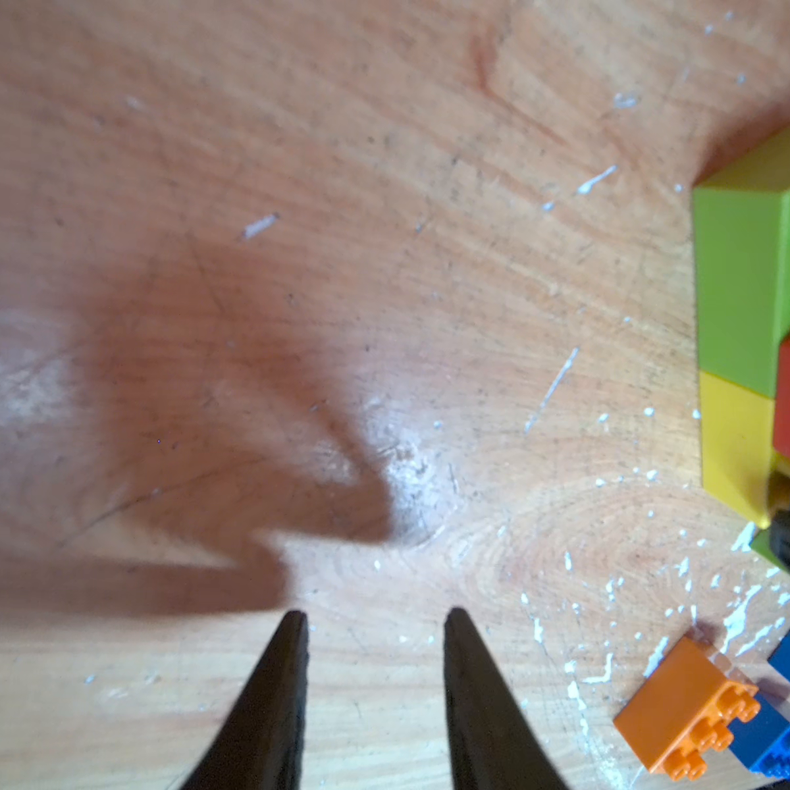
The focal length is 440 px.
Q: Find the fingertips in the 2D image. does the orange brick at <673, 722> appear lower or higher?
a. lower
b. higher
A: a
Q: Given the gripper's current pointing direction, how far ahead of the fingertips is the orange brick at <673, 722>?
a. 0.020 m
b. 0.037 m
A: b
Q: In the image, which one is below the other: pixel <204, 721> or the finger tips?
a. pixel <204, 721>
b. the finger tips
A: a
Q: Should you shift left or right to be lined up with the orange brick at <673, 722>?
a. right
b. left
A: a
